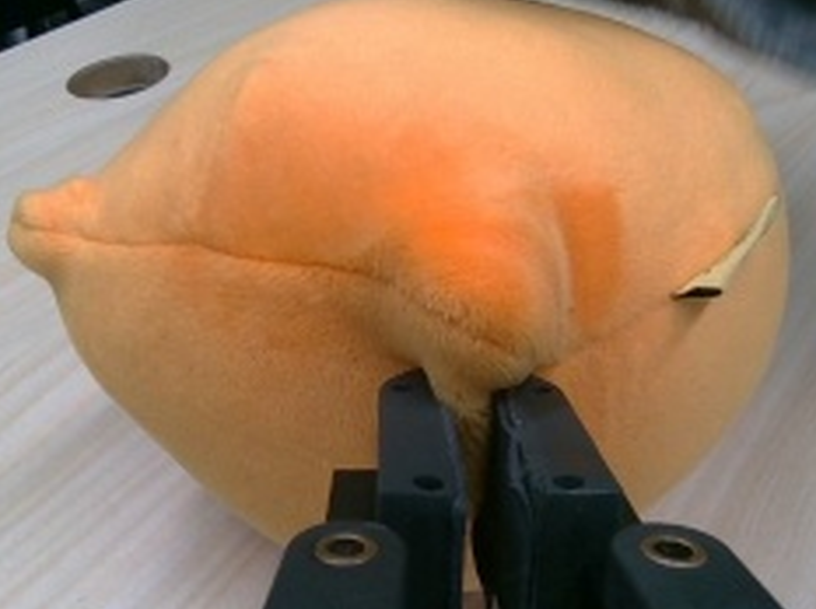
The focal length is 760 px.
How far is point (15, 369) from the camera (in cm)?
22.8
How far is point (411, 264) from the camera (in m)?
0.091
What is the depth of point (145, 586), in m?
0.174
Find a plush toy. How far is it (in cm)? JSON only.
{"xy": [446, 187], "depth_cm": 11.2}
